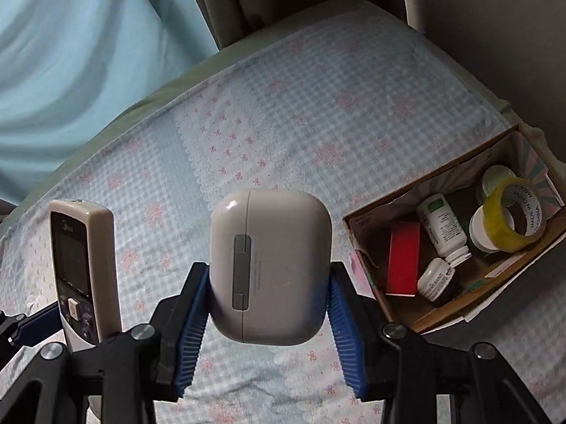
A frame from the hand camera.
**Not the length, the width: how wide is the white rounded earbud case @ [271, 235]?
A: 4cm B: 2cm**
A

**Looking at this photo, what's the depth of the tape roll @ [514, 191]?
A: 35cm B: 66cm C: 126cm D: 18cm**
A

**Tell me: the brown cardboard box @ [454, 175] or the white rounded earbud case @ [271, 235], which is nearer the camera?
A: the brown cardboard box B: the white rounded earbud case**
B

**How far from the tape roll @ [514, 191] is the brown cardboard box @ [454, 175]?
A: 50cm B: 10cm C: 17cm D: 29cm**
B

